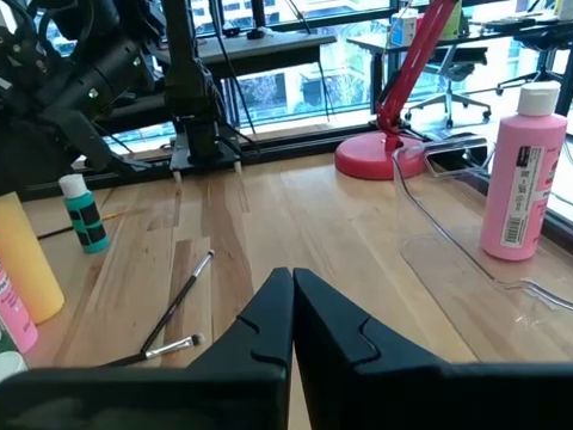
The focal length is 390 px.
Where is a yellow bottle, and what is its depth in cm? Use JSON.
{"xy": [1, 215], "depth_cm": 33.7}
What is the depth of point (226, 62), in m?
1.069
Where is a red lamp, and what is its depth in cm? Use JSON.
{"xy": [364, 151], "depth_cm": 61.6}
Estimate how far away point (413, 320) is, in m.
0.333
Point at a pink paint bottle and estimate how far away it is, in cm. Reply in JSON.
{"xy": [531, 130], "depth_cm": 32.1}
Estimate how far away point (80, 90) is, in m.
0.355
